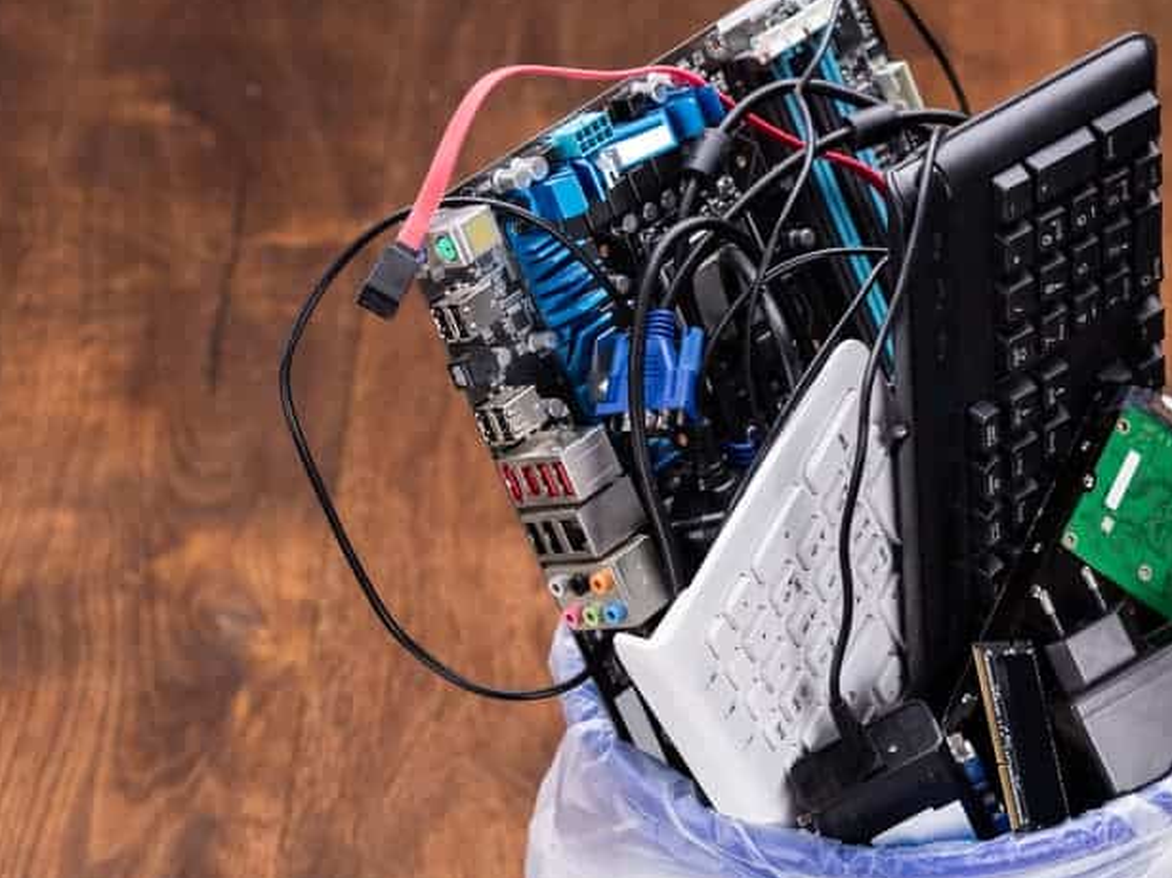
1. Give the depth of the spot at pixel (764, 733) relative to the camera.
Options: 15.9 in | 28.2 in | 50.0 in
50.0 in
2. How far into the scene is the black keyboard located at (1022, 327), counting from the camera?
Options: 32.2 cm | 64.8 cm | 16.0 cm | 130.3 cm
130.3 cm
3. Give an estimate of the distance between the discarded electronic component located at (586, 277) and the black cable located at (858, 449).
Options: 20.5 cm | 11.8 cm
11.8 cm
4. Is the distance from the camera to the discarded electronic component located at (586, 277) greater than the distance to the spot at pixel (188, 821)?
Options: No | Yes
No
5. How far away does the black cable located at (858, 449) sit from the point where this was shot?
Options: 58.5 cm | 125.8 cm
125.8 cm
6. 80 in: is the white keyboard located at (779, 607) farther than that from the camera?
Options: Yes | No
No
